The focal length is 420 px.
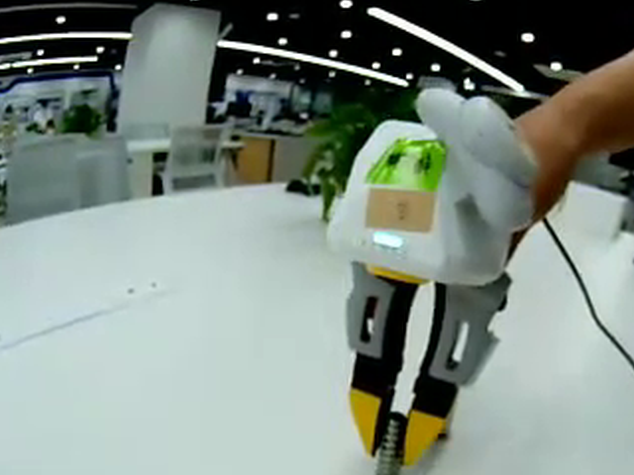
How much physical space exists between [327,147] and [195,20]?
18.626 feet

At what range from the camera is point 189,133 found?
3.04 metres

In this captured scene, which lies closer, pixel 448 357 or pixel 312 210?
pixel 448 357

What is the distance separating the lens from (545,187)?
0.647 feet

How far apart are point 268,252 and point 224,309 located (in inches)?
8.82

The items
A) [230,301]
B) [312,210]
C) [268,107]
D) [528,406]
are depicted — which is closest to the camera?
[528,406]

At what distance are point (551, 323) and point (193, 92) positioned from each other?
5982 mm

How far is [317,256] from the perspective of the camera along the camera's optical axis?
0.71 metres

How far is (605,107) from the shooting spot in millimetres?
198

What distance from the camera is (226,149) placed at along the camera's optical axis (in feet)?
11.22

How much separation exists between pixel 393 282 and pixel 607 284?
2.384 feet

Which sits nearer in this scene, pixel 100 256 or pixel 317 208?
pixel 100 256

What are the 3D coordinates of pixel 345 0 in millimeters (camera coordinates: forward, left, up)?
(5007, -153, 3167)

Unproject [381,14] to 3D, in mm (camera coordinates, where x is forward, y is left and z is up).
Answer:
(5186, -656, 3085)

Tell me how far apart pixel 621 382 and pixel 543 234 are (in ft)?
2.62

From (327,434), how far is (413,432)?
0.10m

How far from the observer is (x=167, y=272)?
600mm

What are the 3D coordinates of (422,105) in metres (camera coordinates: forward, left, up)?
(0.152, -0.037, 0.051)

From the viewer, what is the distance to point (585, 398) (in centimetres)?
33.2

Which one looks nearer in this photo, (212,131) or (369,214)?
(369,214)

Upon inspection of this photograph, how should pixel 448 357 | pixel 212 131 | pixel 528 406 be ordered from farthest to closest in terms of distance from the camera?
pixel 212 131, pixel 528 406, pixel 448 357

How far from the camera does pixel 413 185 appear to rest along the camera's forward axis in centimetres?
15.2

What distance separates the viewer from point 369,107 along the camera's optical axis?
2.556 feet
